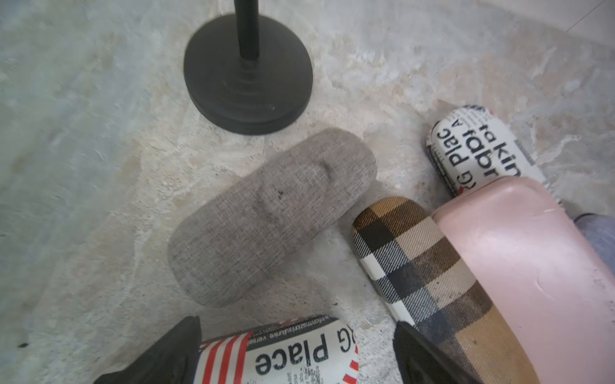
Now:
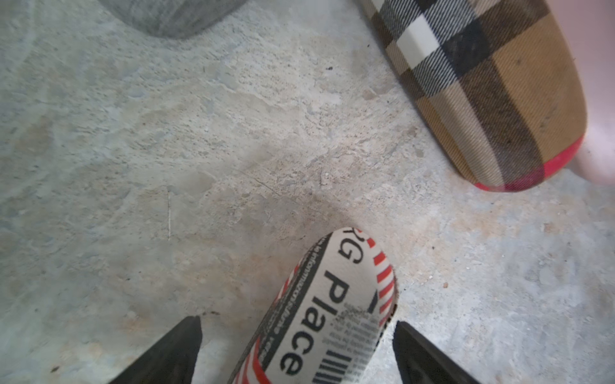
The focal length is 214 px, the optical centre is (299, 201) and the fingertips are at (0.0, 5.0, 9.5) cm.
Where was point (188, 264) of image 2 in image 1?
out of view
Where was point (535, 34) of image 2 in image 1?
[484, 324]
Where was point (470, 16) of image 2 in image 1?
[435, 308]
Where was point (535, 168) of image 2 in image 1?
out of view
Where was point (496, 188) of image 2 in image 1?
out of view
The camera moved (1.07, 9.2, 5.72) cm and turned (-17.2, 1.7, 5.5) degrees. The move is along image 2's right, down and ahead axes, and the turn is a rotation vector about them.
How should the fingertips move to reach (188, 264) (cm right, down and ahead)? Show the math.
Match in image 1: out of view, so can't triangulate
Depth ≈ 11.4 cm
Right of the camera ≈ -5.8 cm
Down from the camera ≈ 3.2 cm
Offset = (right, down, depth) − fingertips = (-5.8, 3.2, 11.4) − (0.0, 5.0, 9.5) = (-5.8, -1.8, 1.9) cm
Would the fingertips close on that exact spot? no
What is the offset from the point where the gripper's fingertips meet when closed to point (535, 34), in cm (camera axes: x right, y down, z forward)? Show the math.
Match in image 1: (484, 324)
Lens distortion: small, but non-square pixels can throw off triangulation
Depth ≈ 10.2 cm
Right of the camera ≈ 11.2 cm
Down from the camera ≈ -7.4 cm
Offset = (right, down, depth) − fingertips = (11.2, -7.4, 10.2) − (0.0, 5.0, 9.5) = (11.2, -12.4, 0.7) cm
Would the fingertips close on that exact spot? no
